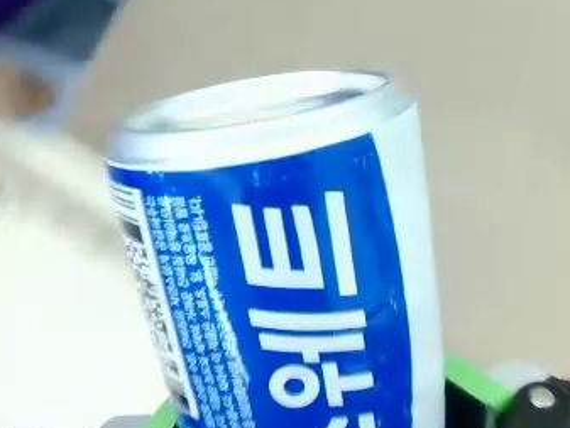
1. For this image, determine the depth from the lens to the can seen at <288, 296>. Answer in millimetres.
About 91 mm from the camera.
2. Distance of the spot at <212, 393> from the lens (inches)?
I'd estimate 4.0 in.
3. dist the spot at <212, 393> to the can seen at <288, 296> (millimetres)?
approx 24 mm
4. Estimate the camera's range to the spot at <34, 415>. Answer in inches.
20.6 in.
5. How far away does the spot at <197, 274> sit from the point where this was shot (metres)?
0.093 m, roughly.
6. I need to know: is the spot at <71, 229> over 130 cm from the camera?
No
